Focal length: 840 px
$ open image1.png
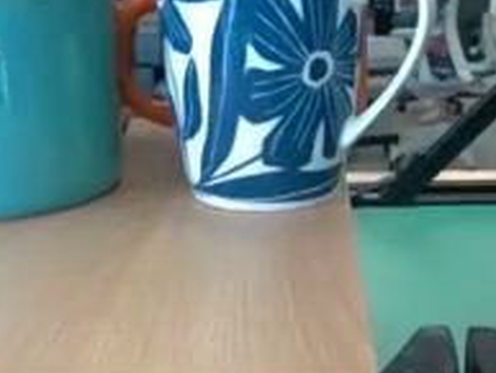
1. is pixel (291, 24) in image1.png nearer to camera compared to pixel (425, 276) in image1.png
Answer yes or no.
Yes
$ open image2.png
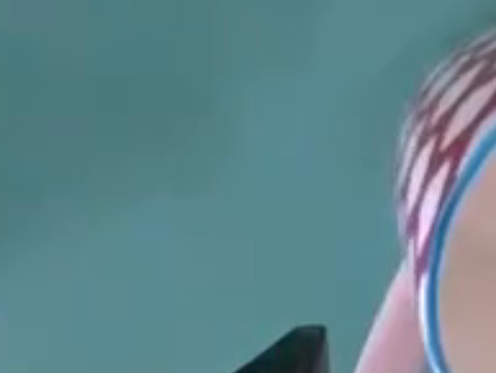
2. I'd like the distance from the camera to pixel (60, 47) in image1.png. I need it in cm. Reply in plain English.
Looks like 33.3 cm.
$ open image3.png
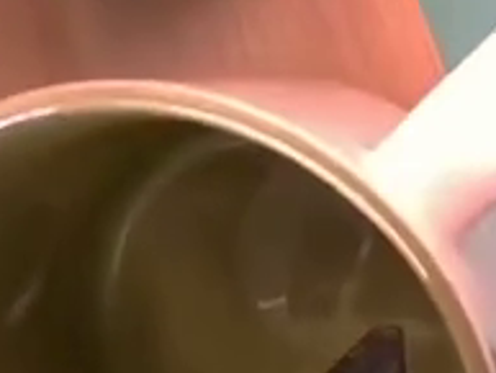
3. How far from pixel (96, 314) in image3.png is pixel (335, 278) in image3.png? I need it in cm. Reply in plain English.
My estimate is 4.6 cm.
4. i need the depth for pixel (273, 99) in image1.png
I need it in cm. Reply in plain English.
Its depth is about 32.1 cm.
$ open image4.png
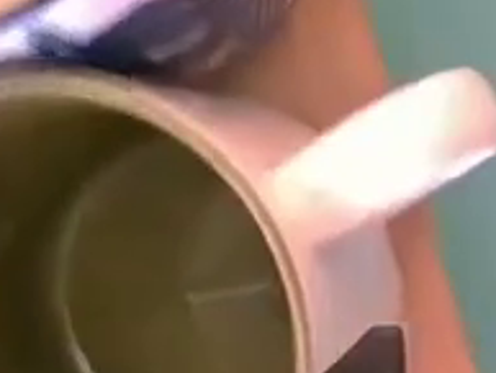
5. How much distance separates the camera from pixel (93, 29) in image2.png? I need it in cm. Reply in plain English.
That's 22.5 cm.
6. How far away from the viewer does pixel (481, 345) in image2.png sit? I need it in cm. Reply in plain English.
I'd estimate 15.7 cm.
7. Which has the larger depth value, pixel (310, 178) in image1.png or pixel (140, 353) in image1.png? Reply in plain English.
Farther: pixel (310, 178) in image1.png
